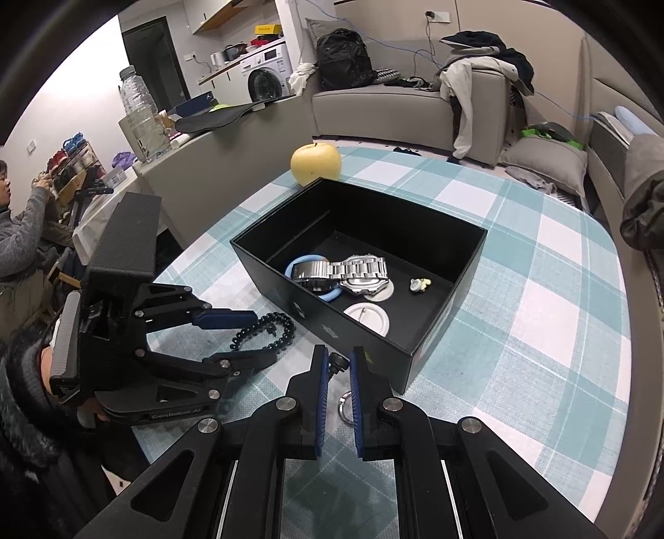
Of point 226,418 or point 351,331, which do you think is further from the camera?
point 226,418

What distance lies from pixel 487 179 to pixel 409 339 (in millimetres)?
319

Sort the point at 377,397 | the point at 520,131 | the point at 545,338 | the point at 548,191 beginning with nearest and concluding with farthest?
the point at 377,397
the point at 545,338
the point at 548,191
the point at 520,131

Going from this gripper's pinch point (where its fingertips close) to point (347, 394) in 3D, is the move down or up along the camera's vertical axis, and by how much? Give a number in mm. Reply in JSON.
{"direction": "down", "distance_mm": 43}

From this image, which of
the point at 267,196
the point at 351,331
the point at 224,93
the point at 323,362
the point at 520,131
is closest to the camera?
the point at 323,362

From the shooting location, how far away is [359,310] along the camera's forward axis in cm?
21.9

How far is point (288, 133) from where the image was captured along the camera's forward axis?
0.45 meters

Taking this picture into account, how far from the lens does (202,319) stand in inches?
7.47

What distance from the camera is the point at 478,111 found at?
2.725 ft

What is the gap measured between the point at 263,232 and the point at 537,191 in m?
0.42

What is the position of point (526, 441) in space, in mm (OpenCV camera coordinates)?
(138, 113, 124)

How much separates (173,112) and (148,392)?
158.0 centimetres

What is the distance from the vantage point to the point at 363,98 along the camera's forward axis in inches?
44.65

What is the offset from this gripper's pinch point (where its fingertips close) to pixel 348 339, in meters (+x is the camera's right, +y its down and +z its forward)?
(0.004, -0.003, 0.032)

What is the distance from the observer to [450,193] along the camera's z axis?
325mm

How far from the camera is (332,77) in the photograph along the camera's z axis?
3.894 ft

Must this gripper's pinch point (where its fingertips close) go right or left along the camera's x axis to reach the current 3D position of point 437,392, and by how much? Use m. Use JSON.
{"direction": "right", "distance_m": 0.071}

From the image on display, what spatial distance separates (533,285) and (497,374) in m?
0.11

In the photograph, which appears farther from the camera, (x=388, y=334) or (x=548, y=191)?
(x=548, y=191)

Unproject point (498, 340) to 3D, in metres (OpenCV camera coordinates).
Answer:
(0.133, 0.045, 0.182)

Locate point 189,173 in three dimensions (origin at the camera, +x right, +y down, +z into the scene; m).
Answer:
(-0.256, -0.194, 0.350)

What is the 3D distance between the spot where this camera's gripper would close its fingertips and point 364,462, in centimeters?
8.6

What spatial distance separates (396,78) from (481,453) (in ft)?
6.50

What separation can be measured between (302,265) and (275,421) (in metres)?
0.18

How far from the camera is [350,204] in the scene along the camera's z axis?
0.25m

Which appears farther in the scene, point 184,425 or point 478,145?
point 478,145

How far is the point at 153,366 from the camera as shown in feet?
0.42
